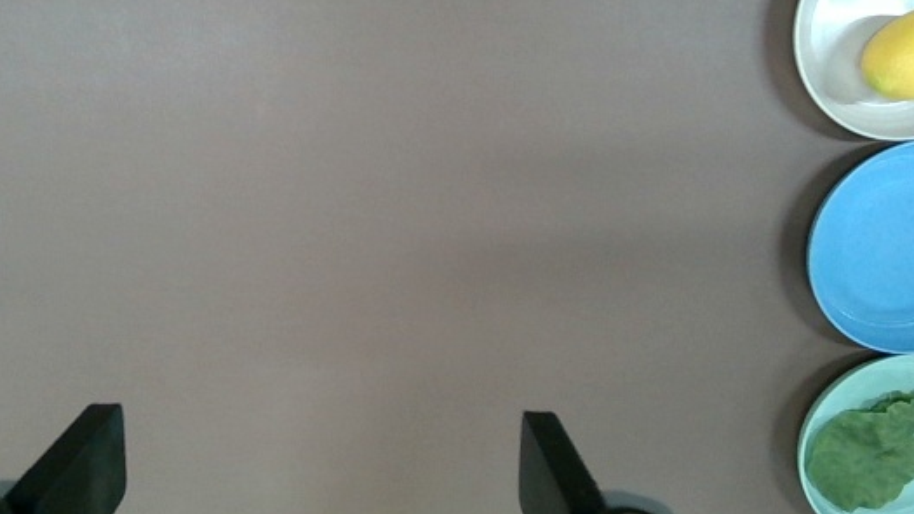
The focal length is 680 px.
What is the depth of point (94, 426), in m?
0.14
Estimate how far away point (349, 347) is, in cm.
64.2
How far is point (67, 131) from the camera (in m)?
0.61
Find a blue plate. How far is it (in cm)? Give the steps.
Position in the image: (866, 229)
Endpoints: (862, 164), (862, 344)
Size in the image = 344 - 164 = 180 px
True size ≈ 16.6 cm
Distance = focal length × true size / size in the image = 680 × 16.6 / 180 = 62.7 cm
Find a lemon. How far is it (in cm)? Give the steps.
Position in the image: (888, 63)
Endpoints: (888, 23), (888, 96)
Size in the image = 96 - 23 = 73 px
True size ≈ 6.0 cm
Distance = focal length × true size / size in the image = 680 × 6.0 / 73 = 55.9 cm
